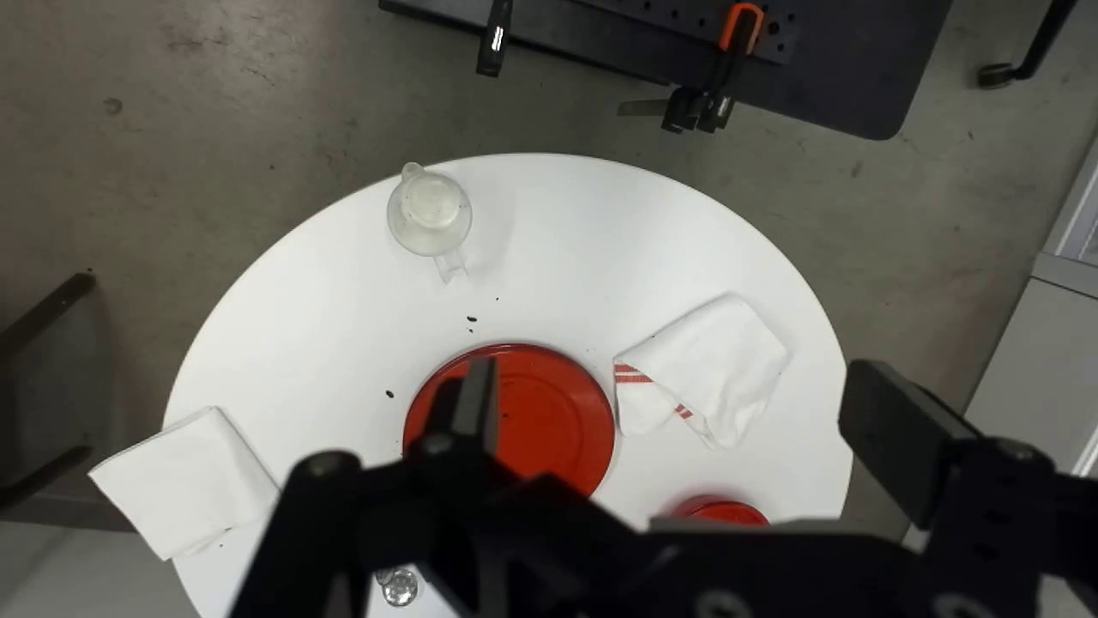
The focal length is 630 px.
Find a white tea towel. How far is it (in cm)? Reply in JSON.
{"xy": [189, 486], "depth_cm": 76.0}
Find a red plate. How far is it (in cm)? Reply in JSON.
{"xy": [554, 406], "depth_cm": 76.8}
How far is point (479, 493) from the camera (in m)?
0.10
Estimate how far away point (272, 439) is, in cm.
76.2
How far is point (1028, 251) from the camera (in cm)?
160.5
